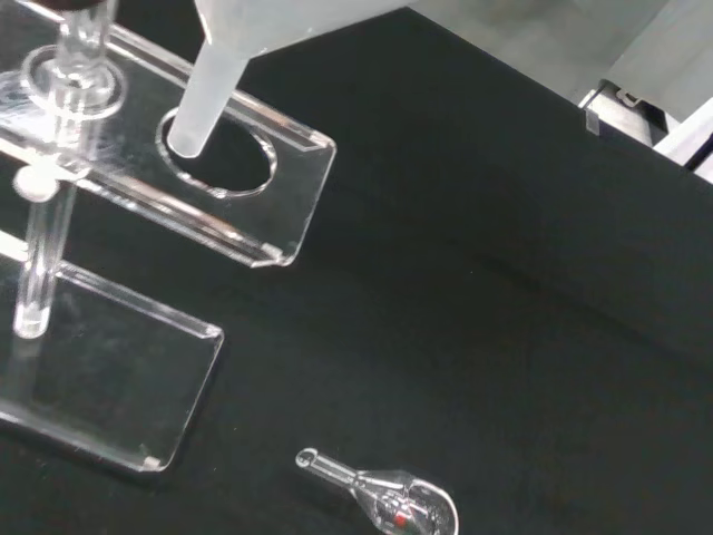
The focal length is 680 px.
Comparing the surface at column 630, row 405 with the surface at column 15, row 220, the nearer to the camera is the surface at column 15, row 220.
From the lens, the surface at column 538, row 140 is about 29.5 inches away.
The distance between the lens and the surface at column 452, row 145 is 26.4 inches.
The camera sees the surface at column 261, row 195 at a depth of 10.1 inches.
